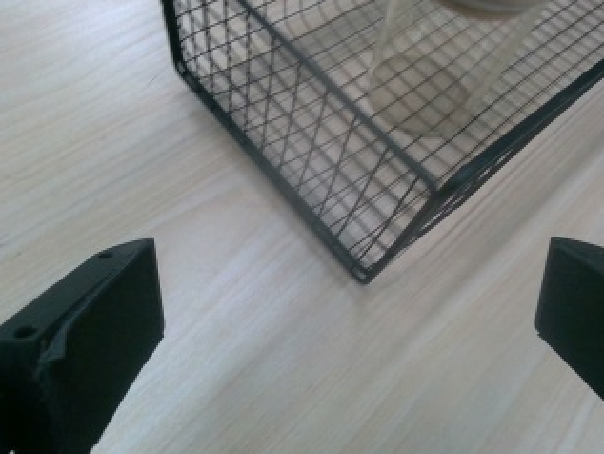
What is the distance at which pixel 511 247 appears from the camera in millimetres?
202

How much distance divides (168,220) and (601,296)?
0.163 metres

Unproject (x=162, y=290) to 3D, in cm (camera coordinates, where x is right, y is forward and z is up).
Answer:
(-5.8, 17.4, -2.7)

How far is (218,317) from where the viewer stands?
6.75 inches

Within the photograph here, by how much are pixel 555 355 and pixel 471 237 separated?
0.063 meters

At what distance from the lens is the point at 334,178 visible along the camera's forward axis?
20.2 cm

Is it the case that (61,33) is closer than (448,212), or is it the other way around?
(448,212)

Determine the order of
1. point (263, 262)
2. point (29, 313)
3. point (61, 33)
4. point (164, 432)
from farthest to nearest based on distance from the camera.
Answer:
point (61, 33) > point (263, 262) > point (164, 432) > point (29, 313)

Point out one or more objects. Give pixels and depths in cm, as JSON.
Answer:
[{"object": "jar", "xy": [420, 88], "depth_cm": 20.2}]

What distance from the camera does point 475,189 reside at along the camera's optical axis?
0.687 feet

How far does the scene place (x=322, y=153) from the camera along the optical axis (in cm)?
20.8

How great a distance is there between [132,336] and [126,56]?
7.83 inches

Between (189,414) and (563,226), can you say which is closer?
(189,414)

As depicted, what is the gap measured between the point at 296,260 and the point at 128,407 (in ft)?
0.286

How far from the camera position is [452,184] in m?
0.109

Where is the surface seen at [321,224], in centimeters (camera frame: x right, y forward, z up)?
(0.9, 18.7, 0.1)

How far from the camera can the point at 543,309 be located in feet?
0.296

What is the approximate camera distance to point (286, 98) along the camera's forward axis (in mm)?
226
